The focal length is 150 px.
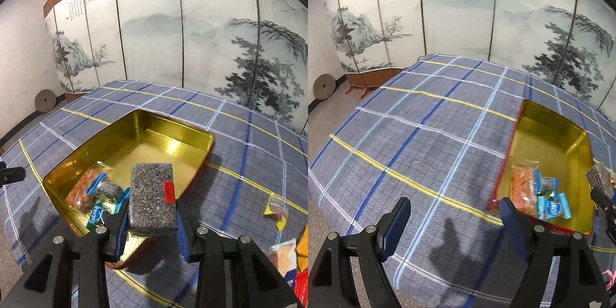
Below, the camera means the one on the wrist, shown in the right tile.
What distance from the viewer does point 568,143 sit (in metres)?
0.279

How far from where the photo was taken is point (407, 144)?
0.253 m

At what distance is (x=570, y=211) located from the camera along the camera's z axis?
7.57 inches

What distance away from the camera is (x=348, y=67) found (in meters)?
1.197

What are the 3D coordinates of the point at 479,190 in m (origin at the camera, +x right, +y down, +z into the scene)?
(0.026, 0.053, 0.211)

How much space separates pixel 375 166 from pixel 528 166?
260 millimetres

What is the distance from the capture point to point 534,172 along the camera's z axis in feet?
0.682

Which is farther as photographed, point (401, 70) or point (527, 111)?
point (401, 70)

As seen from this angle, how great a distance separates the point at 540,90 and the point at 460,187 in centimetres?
43.5

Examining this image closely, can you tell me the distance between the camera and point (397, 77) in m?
0.414

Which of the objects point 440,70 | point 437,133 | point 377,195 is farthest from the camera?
point 440,70

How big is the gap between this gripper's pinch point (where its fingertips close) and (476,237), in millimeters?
86

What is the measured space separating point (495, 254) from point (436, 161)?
6.68 inches

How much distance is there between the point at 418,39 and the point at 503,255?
1318mm

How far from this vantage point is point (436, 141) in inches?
10.22

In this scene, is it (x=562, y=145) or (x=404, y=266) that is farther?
(x=562, y=145)

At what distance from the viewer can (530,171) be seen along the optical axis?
21.1 cm

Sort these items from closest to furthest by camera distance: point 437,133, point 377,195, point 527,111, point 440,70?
point 377,195, point 437,133, point 527,111, point 440,70

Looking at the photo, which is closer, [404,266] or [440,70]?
[404,266]

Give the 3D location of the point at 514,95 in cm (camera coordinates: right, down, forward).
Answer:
(14.9, -16.5, 36.9)

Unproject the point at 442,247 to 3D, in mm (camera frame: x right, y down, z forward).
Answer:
(-24, 122, 161)

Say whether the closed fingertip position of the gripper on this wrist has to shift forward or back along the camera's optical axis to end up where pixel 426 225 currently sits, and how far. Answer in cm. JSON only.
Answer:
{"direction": "forward", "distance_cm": 4.9}

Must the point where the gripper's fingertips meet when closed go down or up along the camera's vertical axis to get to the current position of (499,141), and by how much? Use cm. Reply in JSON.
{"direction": "up", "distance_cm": 6.6}

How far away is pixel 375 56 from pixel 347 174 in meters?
1.532

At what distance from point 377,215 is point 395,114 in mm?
221

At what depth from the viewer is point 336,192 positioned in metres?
0.186

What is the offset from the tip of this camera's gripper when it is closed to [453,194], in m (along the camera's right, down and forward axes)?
(-0.006, 0.018, 0.077)
